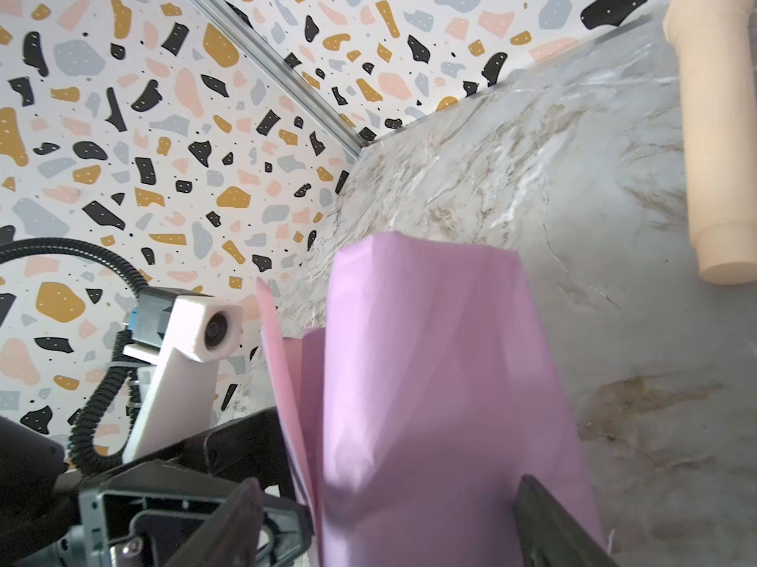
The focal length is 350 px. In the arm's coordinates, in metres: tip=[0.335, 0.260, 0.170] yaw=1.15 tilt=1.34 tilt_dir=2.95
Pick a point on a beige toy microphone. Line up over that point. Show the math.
Beige toy microphone: at (707, 18)
Spot straight below the gripper: (384, 495)
Offset right in the image ≈ 0.194 m
Offset up in the image ≈ 0.249 m
Image right, in the arm's axes = (cos(yaw), sin(yaw)) = (cos(1.15), sin(1.15)) = (0.408, 0.913)
Image up, in the arm's axes = (-sin(yaw), cos(yaw)) = (-0.913, 0.408)
Move = offset right × image right + offset up × image up = 0.194 × (0.408, 0.913) + 0.249 × (-0.913, 0.408) = (-0.148, 0.279) m
Target = tip + move = (0.335, 0.260) + (-0.148, 0.279) = (0.187, 0.539) m
Length of the move = √((-0.148)² + 0.279²) = 0.316 m
Lined up before the move (within 0.02 m)? 0.316 ≥ 0.02, so no
